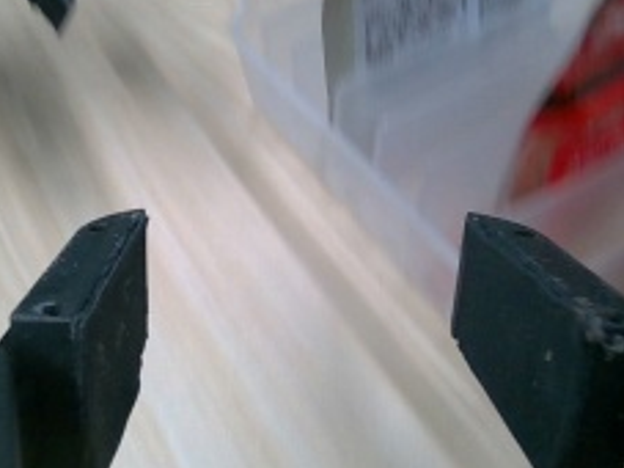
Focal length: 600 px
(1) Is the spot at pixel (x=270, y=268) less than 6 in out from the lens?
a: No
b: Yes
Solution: a: No
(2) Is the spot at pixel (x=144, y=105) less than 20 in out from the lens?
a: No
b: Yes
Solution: b: Yes
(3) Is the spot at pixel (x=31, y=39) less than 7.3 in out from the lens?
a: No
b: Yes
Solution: a: No
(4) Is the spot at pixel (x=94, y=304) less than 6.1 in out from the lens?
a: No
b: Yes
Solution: b: Yes
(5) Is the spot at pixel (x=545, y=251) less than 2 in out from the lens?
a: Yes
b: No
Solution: b: No
